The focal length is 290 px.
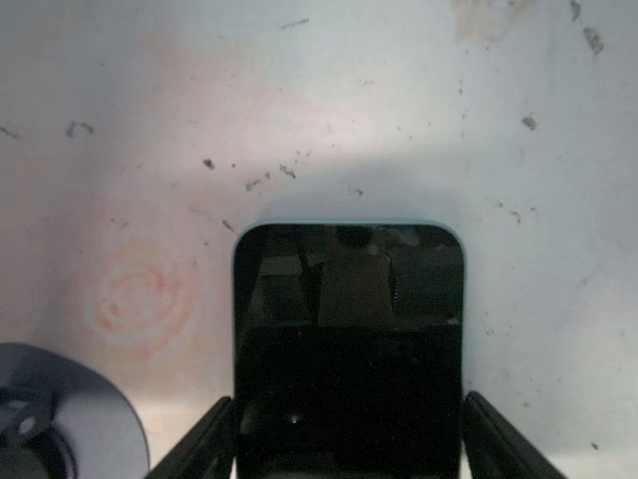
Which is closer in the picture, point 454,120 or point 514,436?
point 514,436

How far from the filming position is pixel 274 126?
0.322 ft

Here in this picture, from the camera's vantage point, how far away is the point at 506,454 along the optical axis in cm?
6.3

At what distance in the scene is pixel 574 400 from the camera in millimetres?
89

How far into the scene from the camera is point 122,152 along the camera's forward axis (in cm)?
10.4

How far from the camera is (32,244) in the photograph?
10.8 centimetres

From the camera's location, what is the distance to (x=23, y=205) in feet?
0.35

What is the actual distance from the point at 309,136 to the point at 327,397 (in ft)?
0.26

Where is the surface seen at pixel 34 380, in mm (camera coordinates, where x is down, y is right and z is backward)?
(45, -97, -108)

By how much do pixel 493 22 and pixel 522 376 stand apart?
0.11 m

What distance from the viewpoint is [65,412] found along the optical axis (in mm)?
107

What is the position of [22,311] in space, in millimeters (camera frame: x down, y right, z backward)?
(23, -101, -108)

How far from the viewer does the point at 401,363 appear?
0.282 feet

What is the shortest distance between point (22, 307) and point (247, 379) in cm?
8.3

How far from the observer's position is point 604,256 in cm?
8.7

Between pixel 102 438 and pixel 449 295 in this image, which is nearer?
pixel 449 295

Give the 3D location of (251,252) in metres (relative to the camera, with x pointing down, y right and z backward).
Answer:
(0.004, -0.020, -0.090)

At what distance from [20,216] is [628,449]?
222mm

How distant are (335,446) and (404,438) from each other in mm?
22

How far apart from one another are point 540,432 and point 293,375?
0.284 ft
